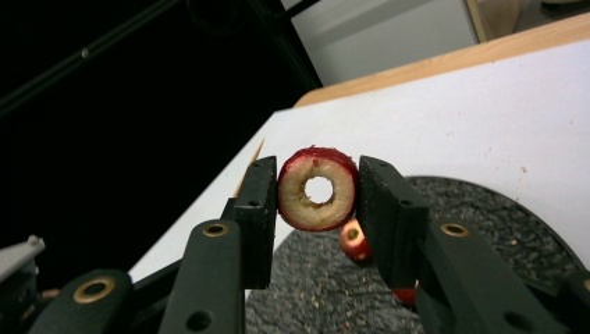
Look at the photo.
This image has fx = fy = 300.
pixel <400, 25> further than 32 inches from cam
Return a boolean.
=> True
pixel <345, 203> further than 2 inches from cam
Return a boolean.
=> True
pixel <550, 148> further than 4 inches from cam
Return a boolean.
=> True
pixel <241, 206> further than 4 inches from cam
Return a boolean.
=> False
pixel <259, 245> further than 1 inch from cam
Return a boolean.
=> True
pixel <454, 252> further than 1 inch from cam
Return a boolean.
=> True
